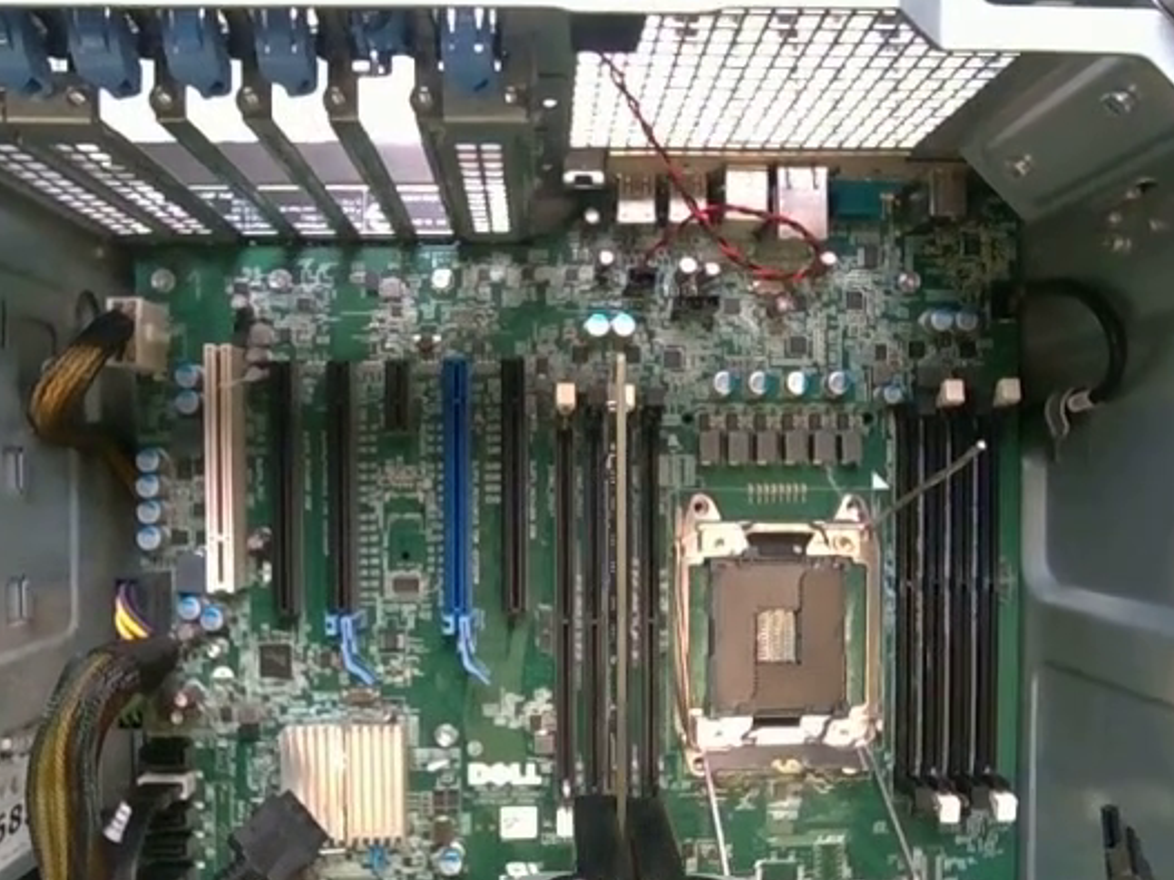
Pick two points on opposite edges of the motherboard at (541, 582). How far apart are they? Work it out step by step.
True size: about 31.3 cm
Opposite edges: (168, 603), (1016, 557)
Size in pixels = sqrt((1016 - 168)^2 + (603 - 557)^2) = 849 px
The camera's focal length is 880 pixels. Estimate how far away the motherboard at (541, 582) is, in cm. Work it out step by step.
Distance = focal length * true size / size in pixels = 880 * 31.3 / 849 = 32.4 cm
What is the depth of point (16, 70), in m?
0.195
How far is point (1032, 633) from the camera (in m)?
0.321
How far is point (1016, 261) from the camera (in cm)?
32.5
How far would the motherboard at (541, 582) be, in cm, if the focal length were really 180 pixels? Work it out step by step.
Distance = focal length * true size / size in pixels = 180 * 31.3 / 849 = 6.6 cm
